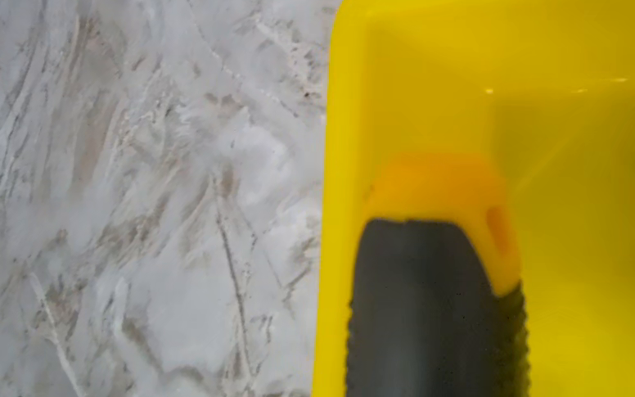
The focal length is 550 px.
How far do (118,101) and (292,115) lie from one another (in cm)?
13.5

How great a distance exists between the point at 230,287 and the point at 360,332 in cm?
20.1

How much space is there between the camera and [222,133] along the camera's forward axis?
0.28m

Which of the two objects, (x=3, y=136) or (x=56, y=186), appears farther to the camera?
(x=3, y=136)

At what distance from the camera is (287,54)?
9.90 inches

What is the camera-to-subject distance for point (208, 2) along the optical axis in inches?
11.46

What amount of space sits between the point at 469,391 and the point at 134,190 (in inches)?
11.19

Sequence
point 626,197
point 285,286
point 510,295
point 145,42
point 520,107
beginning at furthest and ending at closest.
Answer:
point 145,42, point 285,286, point 520,107, point 626,197, point 510,295

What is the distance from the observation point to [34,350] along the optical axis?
0.39 m

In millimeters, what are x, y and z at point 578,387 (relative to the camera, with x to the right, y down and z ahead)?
(78, 53, 150)

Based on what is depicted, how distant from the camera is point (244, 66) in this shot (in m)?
0.27

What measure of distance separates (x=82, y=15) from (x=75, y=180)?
3.64 inches

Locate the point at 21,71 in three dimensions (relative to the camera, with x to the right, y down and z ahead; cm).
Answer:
(-18.6, -7.7, 42.1)

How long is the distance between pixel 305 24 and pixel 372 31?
125 millimetres

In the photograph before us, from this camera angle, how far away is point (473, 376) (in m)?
0.06

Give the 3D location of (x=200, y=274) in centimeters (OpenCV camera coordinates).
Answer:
(-5.2, 3.5, 28.3)

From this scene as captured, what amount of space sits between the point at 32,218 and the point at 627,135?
1.201 feet

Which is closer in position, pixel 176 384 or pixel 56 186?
pixel 176 384

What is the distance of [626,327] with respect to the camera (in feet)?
0.47

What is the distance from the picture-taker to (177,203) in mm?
298

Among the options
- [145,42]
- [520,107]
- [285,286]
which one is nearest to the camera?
[520,107]

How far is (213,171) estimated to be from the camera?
28.1cm
